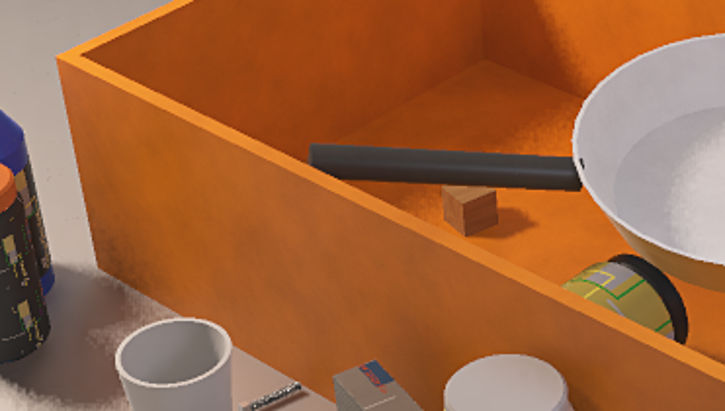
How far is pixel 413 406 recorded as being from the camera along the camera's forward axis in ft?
3.889

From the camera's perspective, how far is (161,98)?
132.9cm

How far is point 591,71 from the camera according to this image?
5.235 feet

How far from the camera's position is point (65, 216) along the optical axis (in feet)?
5.063

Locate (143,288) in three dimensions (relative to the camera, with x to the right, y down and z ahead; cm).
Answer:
(-15.1, 5.8, 144.4)

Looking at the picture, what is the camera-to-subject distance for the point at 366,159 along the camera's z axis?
4.177 feet

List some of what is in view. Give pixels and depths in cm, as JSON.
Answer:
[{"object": "cube", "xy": [469, 208], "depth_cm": 145.6}]

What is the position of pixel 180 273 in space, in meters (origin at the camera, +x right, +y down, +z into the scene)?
(-0.122, 0.045, 1.395)

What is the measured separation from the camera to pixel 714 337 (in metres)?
1.338

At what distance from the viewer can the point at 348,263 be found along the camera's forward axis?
1238 mm

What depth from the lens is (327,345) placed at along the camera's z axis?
4.258 feet
